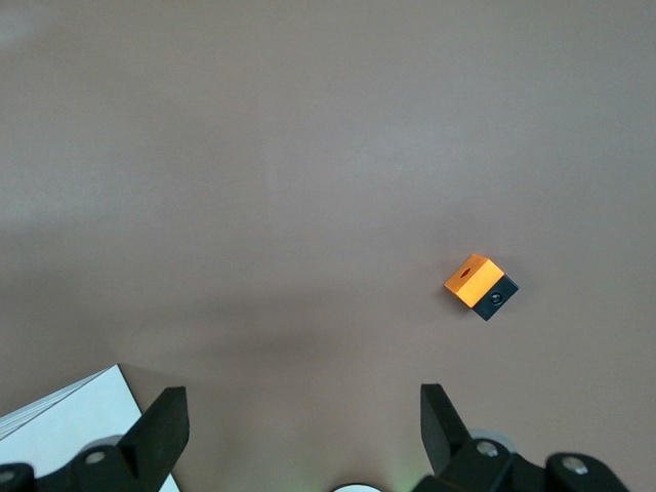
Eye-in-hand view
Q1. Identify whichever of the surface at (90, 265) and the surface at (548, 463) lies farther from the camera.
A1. the surface at (90, 265)

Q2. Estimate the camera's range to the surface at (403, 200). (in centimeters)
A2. around 65.2cm

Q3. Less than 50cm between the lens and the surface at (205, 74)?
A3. no

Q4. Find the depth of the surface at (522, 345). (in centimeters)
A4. around 66.6cm

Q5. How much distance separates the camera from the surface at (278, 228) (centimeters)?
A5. around 66.4cm

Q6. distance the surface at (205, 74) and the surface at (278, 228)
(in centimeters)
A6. around 27.7cm

